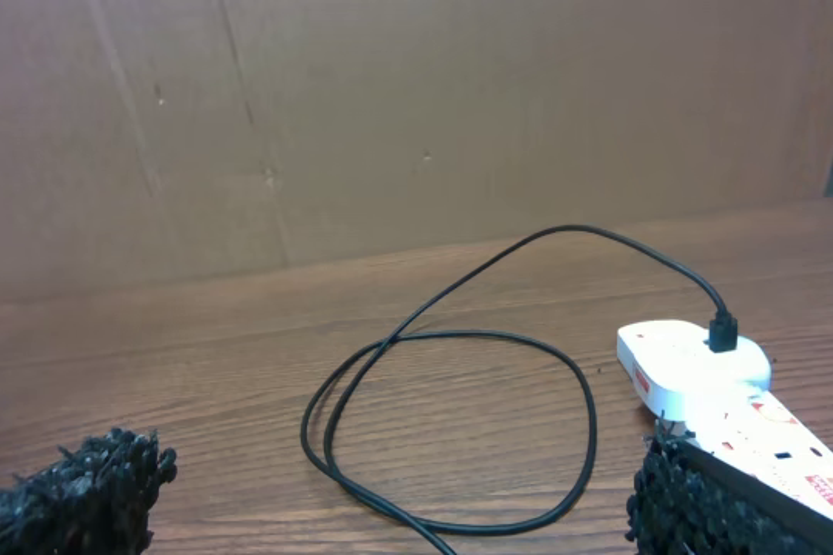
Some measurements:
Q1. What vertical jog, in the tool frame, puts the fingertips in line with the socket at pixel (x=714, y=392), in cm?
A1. 10.5 down

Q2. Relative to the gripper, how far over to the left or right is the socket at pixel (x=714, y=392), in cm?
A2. 17.5 to the right

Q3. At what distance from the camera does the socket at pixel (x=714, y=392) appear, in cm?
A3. 28.0

